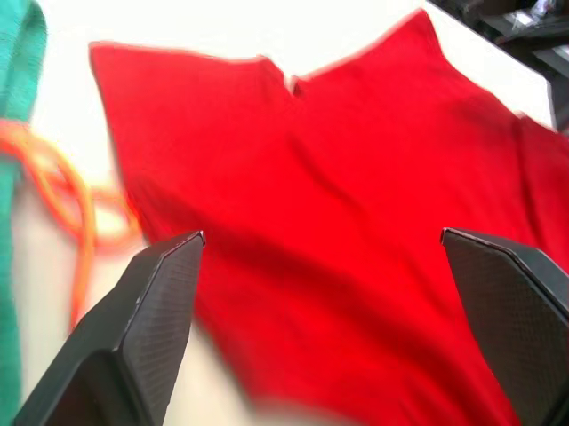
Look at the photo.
<question>Which has the larger distance to the camera, the point at 372,58 or the point at 76,193?</question>
<answer>The point at 372,58</answer>
<question>the point at 262,80 vs the orange drawstring at 80,204, which is further away
Write 'absent' for anything that's not in the picture.</question>
<answer>The point at 262,80</answer>
<question>So how far away from us is the point at 172,290 in this picture? Roughly is fine.</question>
<answer>7 cm</answer>
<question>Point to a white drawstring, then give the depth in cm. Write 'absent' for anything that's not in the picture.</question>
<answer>absent</answer>
